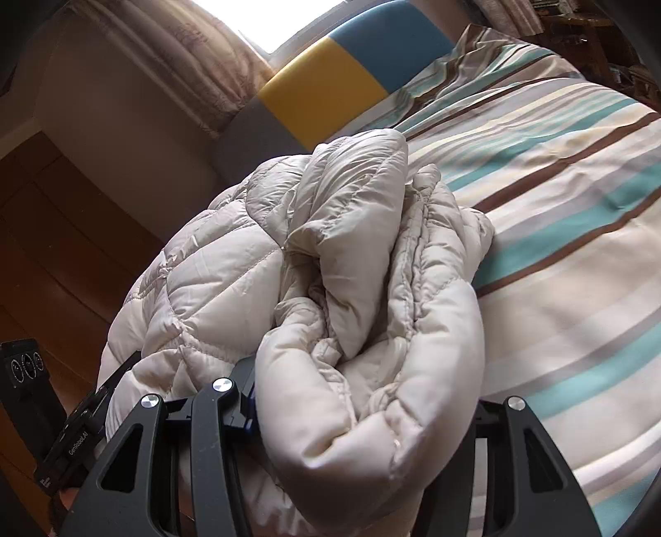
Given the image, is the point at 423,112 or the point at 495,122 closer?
the point at 495,122

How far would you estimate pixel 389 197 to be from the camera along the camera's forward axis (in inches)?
3.88

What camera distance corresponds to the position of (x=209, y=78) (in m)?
0.751

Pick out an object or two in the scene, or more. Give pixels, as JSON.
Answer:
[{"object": "wooden wardrobe", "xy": [50, 231]}]

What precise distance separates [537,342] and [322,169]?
0.509 ft

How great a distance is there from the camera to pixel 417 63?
2.145 ft

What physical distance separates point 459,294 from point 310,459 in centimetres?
7.0

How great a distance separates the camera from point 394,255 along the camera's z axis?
0.093 m

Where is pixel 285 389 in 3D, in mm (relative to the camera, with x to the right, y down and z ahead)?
(-14, 34, 71)

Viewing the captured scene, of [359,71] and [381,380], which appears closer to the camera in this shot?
[381,380]

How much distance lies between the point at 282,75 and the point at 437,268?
3.455 feet

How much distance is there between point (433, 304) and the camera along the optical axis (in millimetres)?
80

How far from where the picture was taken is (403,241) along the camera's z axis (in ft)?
0.311

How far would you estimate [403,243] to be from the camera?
94 mm

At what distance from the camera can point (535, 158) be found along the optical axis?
17.4cm

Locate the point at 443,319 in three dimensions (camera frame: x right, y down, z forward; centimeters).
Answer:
(3.6, 1.4, 7.6)

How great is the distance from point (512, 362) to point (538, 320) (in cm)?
3.2

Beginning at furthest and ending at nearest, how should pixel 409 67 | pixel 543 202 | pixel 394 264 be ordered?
pixel 409 67, pixel 543 202, pixel 394 264
